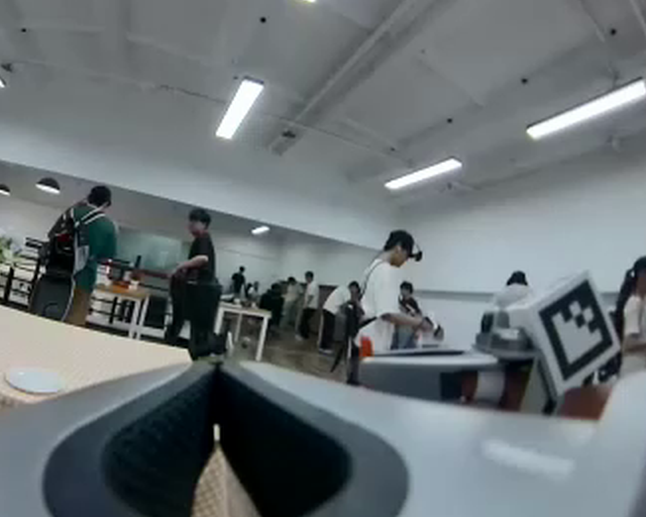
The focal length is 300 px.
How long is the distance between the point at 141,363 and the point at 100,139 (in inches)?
155.88

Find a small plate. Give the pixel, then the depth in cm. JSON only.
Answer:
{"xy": [34, 381], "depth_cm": 48.4}

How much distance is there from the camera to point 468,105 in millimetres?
3391

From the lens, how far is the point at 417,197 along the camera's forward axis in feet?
18.92

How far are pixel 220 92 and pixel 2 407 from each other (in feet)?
13.74

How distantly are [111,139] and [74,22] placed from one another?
1.74m

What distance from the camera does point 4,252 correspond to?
73.8 cm

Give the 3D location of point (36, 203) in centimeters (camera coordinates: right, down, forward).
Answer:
(-546.0, -94.4, 395.3)

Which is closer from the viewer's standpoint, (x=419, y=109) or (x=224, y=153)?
(x=419, y=109)

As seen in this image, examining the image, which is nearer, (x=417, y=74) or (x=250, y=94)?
(x=250, y=94)

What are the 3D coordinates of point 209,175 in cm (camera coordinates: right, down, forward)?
(-164.9, -124.4, 412.2)

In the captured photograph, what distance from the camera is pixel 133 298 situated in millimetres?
2698

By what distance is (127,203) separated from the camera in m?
4.34

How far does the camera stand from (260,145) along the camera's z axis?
4.64 m

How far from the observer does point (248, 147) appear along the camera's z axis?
4.49 metres

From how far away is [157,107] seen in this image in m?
3.68

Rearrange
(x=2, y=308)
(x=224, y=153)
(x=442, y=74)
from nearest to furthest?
(x=2, y=308)
(x=442, y=74)
(x=224, y=153)

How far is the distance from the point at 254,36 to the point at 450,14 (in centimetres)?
191.9
